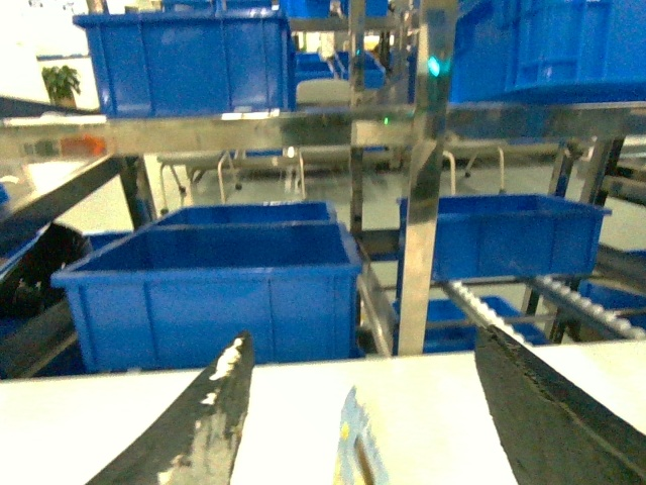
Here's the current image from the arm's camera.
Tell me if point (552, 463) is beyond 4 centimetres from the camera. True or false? True.
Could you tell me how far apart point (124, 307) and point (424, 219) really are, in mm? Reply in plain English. The distance separating point (124, 307) and point (424, 219) is roughly 463 millimetres.
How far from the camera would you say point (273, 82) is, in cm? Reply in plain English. The camera is separated from point (273, 82) by 71.3 centimetres.
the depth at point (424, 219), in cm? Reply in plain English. Point (424, 219) sits 51.2 centimetres from the camera.
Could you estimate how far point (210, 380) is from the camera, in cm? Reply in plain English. Along the camera's viewing axis, point (210, 380) is 7.9 centimetres out.
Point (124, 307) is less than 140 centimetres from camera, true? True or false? True.
